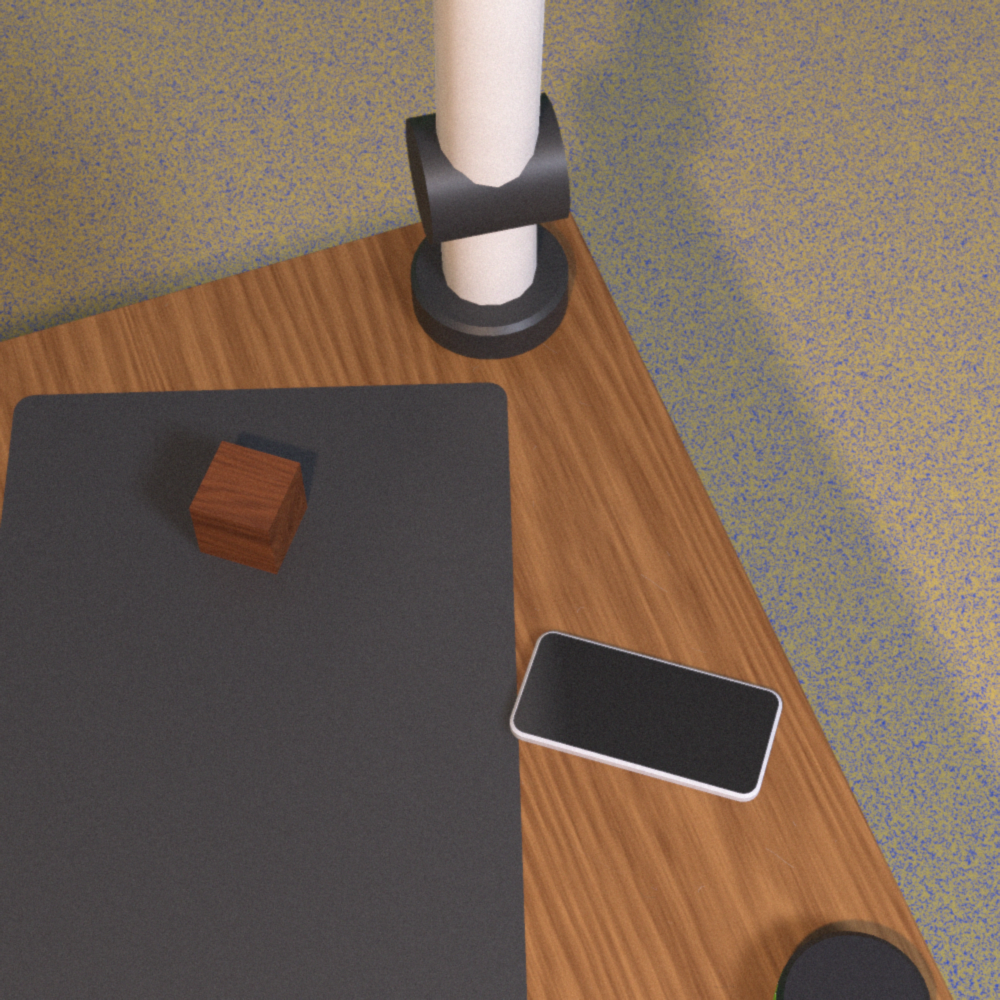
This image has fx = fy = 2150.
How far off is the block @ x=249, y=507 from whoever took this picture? The block @ x=249, y=507 sits about 1.32 m away.
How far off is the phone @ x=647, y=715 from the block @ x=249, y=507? Straight line: 0.27 m.
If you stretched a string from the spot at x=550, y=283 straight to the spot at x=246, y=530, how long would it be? roughly 0.27 m
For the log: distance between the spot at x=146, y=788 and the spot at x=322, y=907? They're about 0.13 m apart.
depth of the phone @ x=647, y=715 Around 1.29 m.
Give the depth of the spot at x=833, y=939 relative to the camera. 1.19 m from the camera.
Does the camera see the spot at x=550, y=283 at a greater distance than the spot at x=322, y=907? Yes
